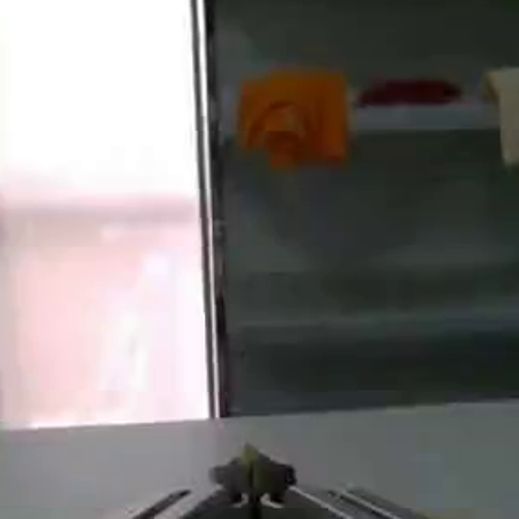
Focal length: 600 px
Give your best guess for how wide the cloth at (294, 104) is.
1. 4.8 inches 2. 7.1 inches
2.
